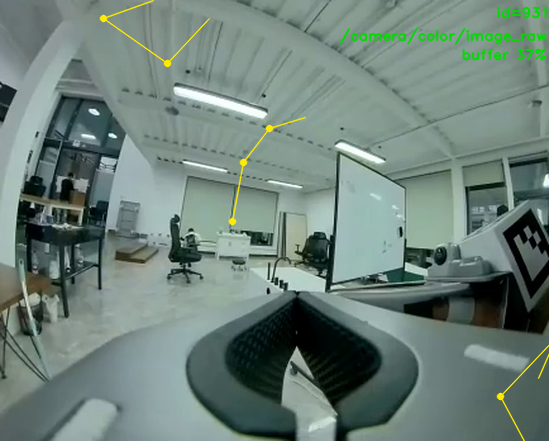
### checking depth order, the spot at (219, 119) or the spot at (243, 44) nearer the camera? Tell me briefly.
The spot at (243, 44), by the look of it.

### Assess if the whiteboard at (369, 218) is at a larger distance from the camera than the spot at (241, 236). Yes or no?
no

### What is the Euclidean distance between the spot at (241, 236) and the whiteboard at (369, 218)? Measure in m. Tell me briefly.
About 4.90 metres apart.

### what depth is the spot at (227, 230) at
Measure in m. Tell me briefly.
Its depth is about 5.66 metres.

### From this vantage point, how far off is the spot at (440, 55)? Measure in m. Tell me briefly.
About 1.00 metres from the camera.

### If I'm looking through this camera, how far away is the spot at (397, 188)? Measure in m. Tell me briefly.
Maybe 1.70 metres.

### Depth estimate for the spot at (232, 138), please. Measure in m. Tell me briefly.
3.77 metres.

